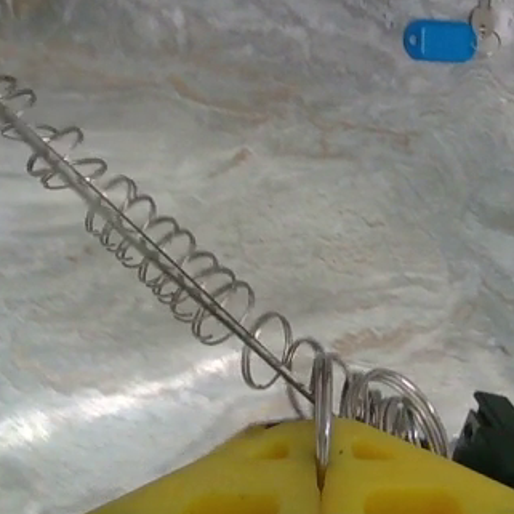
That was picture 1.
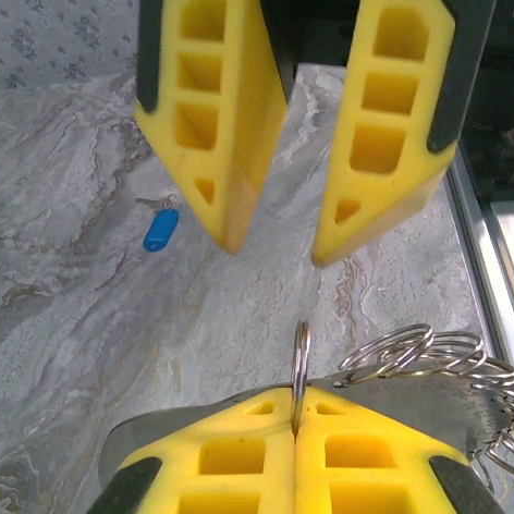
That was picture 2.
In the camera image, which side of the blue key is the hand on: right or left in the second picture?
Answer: Right.
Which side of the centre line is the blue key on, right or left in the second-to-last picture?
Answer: Right.
